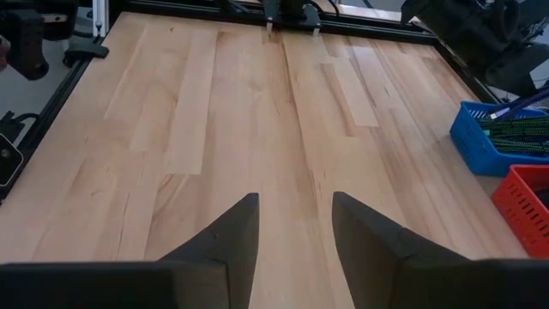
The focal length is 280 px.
To point right at the red bin located at (521, 207), I need to shift thirty centimetres to the right and twelve centimetres down.
Measured along the approach axis, the fingertips are short of the blue basket located at (489, 162) by twenty-six centimetres.
Seen from the wrist camera, the blue basket located at (489, 162) is offset from the fingertips by twenty-nine centimetres to the right.
Along the tool axis, the red bin located at (521, 207) sits beyond the tool tip by twenty centimetres.
